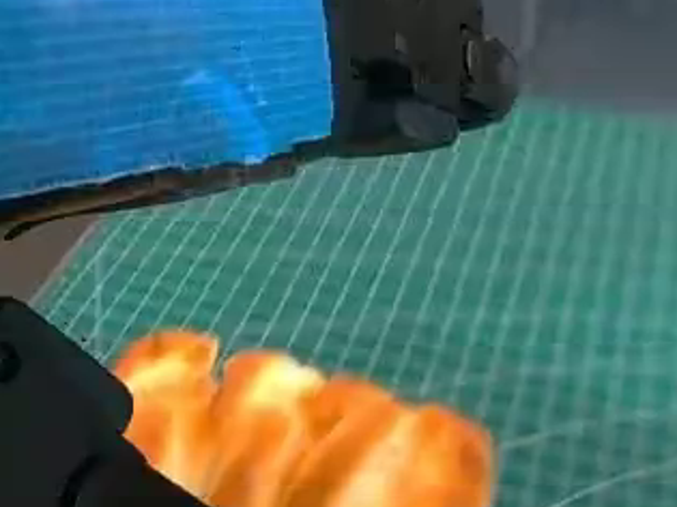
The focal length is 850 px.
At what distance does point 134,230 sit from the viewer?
1.109 feet

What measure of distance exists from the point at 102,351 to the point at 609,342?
17.4cm

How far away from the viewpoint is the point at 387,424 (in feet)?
0.709

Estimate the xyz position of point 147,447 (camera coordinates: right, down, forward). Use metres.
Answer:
(-0.049, 0.050, 0.213)

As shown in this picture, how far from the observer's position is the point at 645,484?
24.5 cm

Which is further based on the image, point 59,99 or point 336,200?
point 336,200

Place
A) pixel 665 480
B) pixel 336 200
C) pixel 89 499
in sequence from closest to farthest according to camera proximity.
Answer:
1. pixel 89 499
2. pixel 665 480
3. pixel 336 200

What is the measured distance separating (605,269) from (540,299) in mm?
29

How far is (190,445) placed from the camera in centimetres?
21.3

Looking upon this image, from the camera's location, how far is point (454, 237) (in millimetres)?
327

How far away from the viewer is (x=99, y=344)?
0.964 ft

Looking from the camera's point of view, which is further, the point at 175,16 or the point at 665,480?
the point at 665,480

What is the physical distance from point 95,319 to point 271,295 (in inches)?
2.52

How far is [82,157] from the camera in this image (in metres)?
0.067

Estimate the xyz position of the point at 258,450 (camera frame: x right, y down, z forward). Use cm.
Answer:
(-2.0, 4.9, 21.0)

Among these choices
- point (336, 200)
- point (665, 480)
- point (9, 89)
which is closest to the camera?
point (9, 89)

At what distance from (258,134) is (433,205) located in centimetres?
26.5

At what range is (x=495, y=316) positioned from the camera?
0.296m

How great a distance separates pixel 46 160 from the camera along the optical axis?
64 millimetres

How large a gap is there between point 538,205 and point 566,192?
0.014 m

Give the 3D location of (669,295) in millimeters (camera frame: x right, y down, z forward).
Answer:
(118, 15, 299)

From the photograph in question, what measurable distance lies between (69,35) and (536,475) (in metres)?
0.217

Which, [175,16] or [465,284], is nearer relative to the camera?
[175,16]
